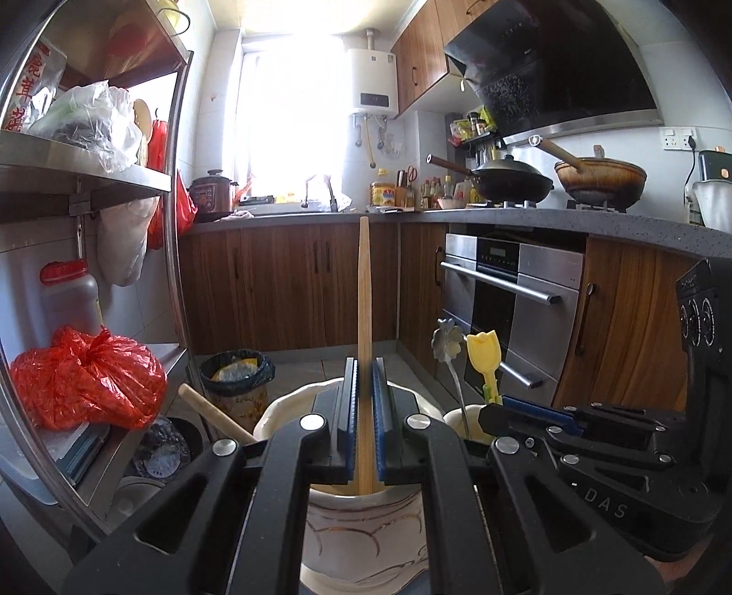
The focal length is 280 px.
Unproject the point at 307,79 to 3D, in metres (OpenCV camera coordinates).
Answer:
(-0.406, -1.612, 1.568)

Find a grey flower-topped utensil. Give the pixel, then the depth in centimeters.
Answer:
(446, 343), 17.5 centimeters

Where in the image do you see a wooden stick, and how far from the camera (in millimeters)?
(364, 293), 134 millimeters

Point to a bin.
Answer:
(238,380)

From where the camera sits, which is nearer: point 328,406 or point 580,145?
point 328,406

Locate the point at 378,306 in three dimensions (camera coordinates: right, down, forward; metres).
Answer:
(0.083, 0.035, 1.518)

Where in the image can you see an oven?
(508, 298)

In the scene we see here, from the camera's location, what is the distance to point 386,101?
5.189ft

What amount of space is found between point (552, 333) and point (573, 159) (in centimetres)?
44.5

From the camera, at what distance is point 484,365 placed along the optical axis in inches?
6.02

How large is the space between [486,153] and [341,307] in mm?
1196

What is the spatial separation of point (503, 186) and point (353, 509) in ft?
3.505

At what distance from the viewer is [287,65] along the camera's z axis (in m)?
1.505

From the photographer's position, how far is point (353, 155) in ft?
5.822

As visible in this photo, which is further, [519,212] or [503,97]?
[503,97]

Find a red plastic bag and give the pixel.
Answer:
(87,375)

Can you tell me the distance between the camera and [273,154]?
68.34 inches

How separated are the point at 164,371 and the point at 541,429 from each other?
0.618m

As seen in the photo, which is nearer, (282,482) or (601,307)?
(282,482)

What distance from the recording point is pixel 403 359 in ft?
4.992

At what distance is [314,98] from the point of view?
1.621m

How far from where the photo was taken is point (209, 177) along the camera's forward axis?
4.055ft

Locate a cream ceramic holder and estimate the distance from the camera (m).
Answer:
(366,531), 0.081 m
